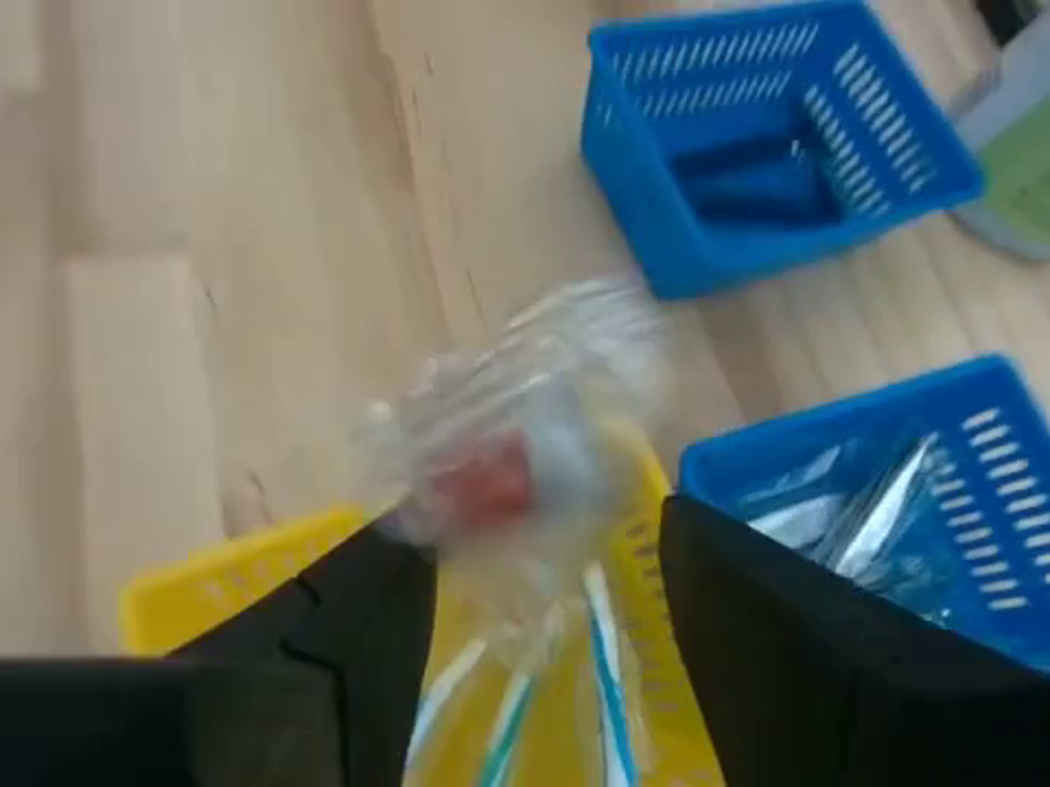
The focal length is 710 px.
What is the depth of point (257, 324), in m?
0.26
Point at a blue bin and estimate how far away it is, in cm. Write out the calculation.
Pixel: (773, 145)
Edges: (598, 177), (915, 77)
Size in the image = sqrt((915 - 598)^2 + (177 - 77)^2) = 332 px
True size: about 15.2 cm
Depth = focal length * true size / size in the image = 710 * 15.2 / 332 = 32.5 cm
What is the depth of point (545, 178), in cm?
31.9
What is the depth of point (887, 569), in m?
0.28
